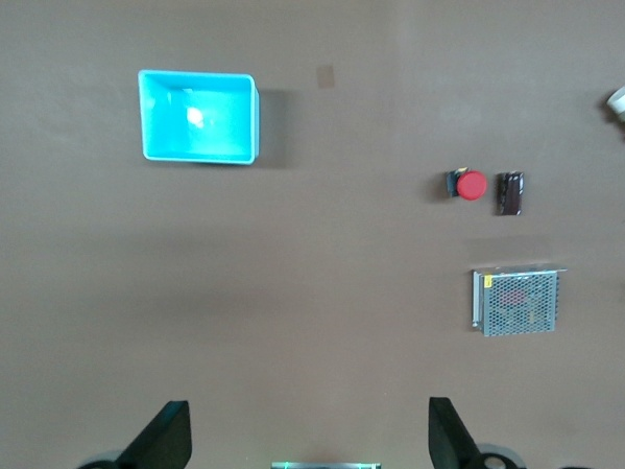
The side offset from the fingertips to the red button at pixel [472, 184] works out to 19cm to the right.
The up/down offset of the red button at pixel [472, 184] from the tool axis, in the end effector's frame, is 12cm up.
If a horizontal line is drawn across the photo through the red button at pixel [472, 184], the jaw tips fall below it.
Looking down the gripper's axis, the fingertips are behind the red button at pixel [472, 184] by 37cm.
